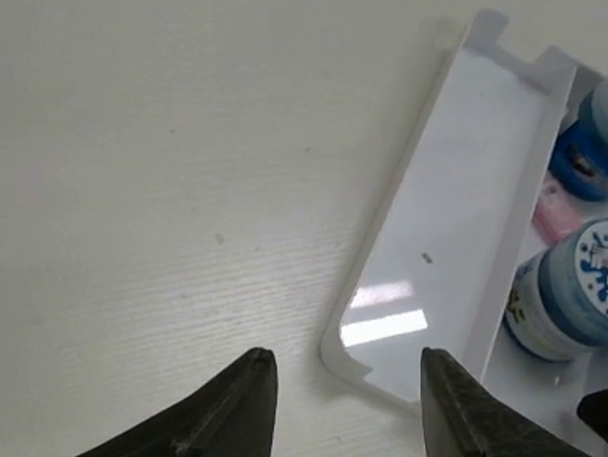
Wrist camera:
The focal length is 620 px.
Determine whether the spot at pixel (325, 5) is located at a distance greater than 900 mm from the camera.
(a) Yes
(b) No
b
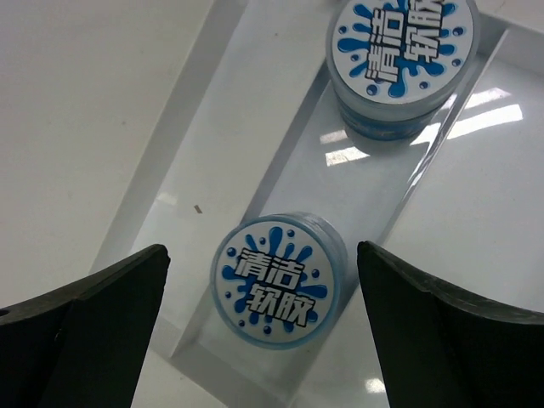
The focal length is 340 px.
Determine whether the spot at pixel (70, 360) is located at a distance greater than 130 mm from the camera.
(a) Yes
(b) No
b
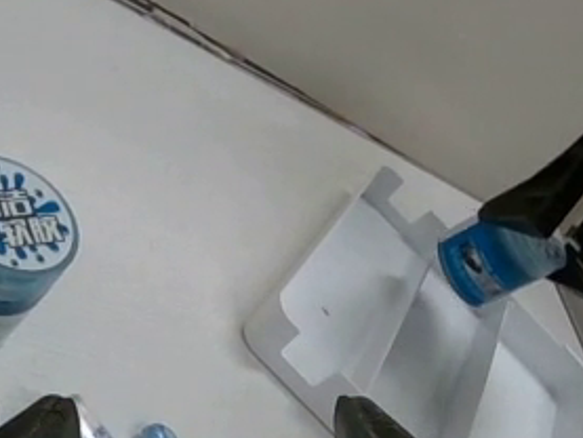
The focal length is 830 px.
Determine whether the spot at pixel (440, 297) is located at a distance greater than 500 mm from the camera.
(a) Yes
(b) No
a
